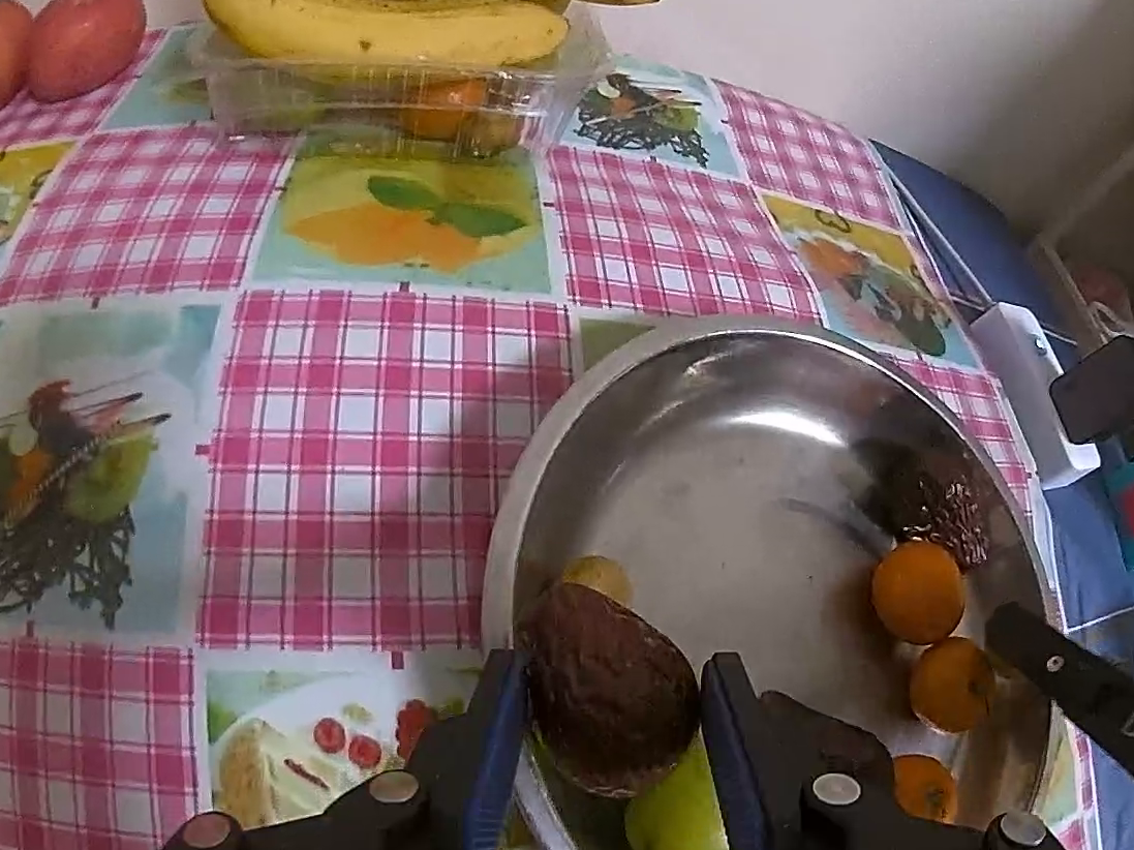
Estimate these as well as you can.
I'm curious how wide the dark brown avocado is.
0.041 m.
Need the farther of the dark brown avocado and the dark scaly fruit from the camera.
The dark scaly fruit.
Depth-wise, which is further back, the green apple or the round steel bowl?
The round steel bowl.
